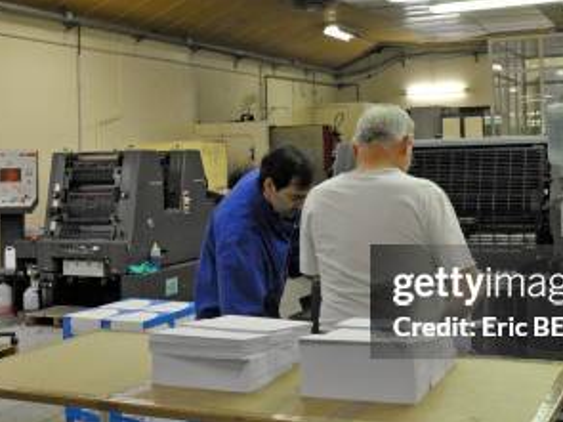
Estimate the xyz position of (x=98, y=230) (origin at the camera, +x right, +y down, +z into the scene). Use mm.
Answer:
(-1543, 159, 6990)

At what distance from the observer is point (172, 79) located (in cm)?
1131

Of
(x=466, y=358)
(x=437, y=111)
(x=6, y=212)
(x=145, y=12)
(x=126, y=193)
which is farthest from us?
(x=437, y=111)

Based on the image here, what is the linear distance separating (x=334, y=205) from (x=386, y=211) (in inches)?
6.6

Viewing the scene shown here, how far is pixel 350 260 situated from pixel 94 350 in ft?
2.58

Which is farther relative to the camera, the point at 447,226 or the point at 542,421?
the point at 447,226

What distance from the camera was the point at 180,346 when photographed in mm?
1923

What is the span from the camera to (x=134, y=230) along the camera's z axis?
6809 mm

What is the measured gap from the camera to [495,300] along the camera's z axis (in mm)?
2991

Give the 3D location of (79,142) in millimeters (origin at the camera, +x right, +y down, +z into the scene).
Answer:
(-2363, -804, 9647)

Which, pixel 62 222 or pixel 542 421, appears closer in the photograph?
pixel 542 421

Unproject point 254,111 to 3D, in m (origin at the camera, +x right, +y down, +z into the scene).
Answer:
(-0.43, -1.60, 13.34)

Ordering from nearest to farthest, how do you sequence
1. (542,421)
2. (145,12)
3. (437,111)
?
(542,421), (145,12), (437,111)

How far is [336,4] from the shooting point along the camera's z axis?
10.5 metres

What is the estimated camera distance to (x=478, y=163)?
3355 mm

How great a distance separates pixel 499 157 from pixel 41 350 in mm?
1916

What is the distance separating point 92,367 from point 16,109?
707 cm

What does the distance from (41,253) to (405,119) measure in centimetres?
516

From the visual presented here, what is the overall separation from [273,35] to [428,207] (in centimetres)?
1040

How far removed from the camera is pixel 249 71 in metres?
13.2

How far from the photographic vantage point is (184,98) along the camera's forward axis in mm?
11601

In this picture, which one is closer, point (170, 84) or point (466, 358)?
point (466, 358)

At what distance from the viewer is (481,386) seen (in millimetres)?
1896
